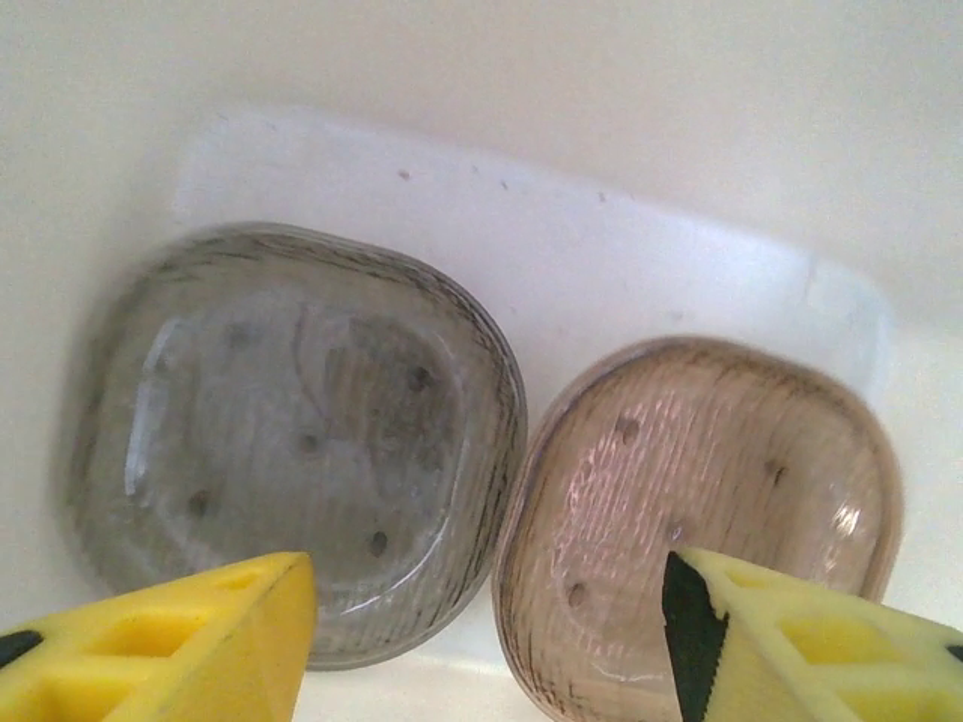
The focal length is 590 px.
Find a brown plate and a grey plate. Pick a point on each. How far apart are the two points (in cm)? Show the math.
Brown plate: pixel (697, 442), depth ≈ 22.2 cm
Grey plate: pixel (295, 387), depth ≈ 21.8 cm
Gap in the image plane ≈ 15.1 cm
Depth gap = 22.2 − 21.8 = 0.4 cm
Straight-line distance = √(gap in the image plane² + depth gap²) = √(15.1² + 0.4²) = 15.1 cm
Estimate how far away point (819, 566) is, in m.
0.230
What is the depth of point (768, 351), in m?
0.231
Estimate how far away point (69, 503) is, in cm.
21.7
